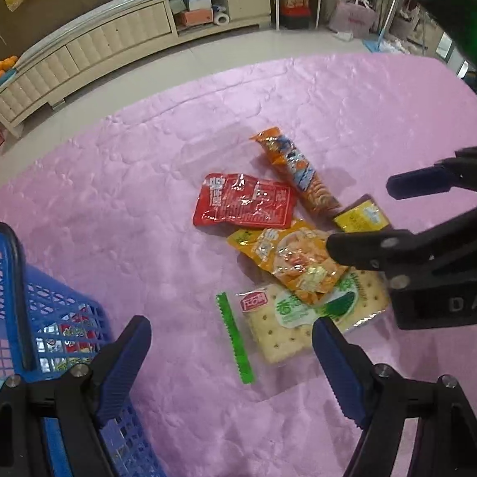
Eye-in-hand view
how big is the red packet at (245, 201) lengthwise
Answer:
0.087 metres.
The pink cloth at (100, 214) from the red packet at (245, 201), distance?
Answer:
0.151 metres.
